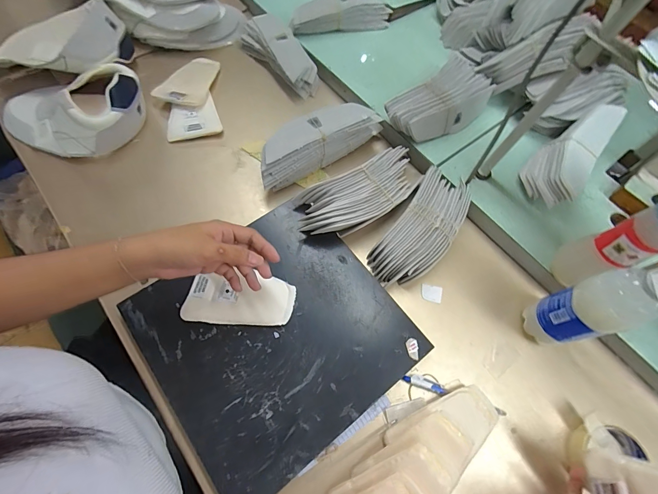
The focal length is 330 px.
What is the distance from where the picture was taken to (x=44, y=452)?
8.13 inches

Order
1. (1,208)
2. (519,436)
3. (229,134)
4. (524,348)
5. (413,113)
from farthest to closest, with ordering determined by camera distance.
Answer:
(1,208), (229,134), (413,113), (524,348), (519,436)

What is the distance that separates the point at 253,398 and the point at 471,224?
0.410m

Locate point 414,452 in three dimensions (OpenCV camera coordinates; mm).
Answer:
(94, 227, 367)

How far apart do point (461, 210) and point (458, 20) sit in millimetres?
451

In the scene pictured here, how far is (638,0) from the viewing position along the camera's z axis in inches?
12.18

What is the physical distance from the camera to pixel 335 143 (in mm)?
527

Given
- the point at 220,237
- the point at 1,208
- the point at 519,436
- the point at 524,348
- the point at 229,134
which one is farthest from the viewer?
the point at 1,208

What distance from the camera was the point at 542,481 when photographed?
404 millimetres

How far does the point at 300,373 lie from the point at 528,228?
0.411 meters

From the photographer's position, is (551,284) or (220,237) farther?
(551,284)

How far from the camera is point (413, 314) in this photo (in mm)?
482

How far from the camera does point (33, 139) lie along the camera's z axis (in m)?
0.551

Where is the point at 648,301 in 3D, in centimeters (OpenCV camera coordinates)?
(31.6, 5.4, 32.8)

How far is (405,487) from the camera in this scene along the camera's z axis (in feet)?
1.165

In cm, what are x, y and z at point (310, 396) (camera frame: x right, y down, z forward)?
(-2.3, 18.4, 40.8)

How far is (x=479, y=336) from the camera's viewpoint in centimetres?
47.5

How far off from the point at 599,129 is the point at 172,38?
2.568 ft

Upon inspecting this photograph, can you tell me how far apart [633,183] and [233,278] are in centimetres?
64.2

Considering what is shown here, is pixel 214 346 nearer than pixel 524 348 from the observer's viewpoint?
Yes

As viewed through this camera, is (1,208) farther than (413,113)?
Yes

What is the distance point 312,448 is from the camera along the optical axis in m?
0.385
